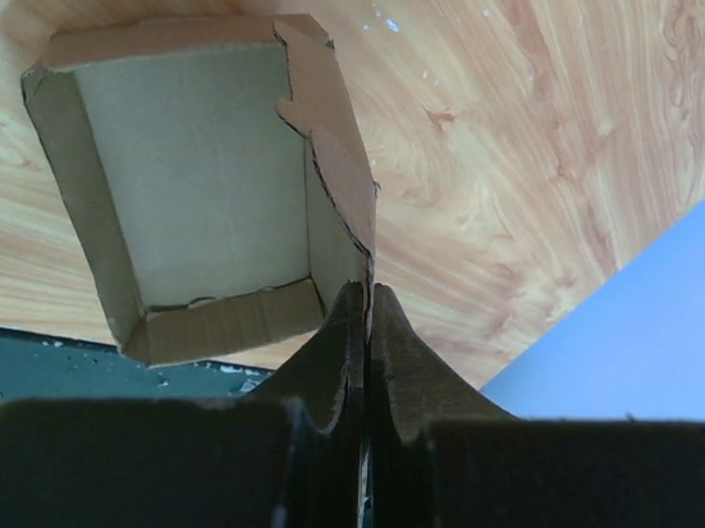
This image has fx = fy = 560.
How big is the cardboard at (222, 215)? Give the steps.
Real size ≈ 13.7 cm
Endpoints: (162, 22), (262, 344)
Size in the image = √((262 − 162)² + (344 − 22)²) = 337 px
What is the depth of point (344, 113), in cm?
16.3
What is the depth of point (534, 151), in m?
0.379
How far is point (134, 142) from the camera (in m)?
0.201
